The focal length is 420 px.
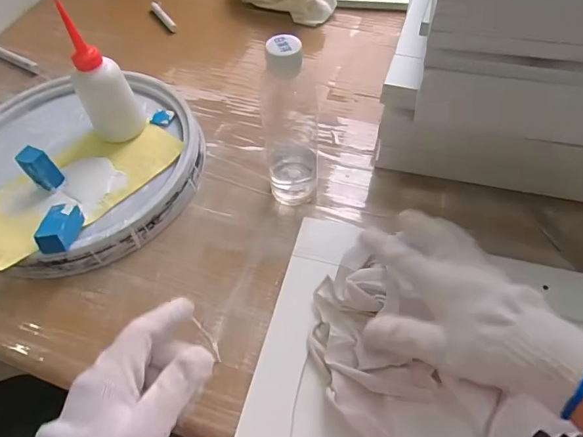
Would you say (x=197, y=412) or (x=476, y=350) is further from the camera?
(x=197, y=412)

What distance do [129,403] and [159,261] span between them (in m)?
0.207

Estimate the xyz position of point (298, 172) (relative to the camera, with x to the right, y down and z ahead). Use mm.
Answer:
(8, -54, 494)

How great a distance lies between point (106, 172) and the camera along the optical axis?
1.636ft

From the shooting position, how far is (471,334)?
276 mm

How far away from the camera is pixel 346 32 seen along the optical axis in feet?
2.188

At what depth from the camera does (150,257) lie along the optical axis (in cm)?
46.1

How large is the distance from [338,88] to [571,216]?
33.0 centimetres

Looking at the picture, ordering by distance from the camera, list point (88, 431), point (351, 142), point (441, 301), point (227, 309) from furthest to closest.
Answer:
point (351, 142), point (227, 309), point (441, 301), point (88, 431)

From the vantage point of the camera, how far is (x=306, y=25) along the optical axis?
0.682m

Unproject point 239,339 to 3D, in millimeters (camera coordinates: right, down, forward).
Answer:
(-50, 116, 408)

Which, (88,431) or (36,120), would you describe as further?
(36,120)

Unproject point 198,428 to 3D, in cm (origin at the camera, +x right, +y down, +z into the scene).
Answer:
(-8.0, 18.0, 36.7)

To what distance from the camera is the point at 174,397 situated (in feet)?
0.899

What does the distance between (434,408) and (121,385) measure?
0.247 meters

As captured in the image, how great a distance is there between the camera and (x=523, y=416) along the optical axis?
336 mm

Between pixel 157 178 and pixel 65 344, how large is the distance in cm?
19.7

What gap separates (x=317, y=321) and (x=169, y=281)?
0.532 ft

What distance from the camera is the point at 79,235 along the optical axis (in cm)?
44.3

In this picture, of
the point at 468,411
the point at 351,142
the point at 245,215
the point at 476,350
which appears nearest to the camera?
the point at 476,350

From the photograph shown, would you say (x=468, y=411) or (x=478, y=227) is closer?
(x=468, y=411)

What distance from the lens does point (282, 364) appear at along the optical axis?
1.245 feet

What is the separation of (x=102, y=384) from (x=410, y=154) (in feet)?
1.218
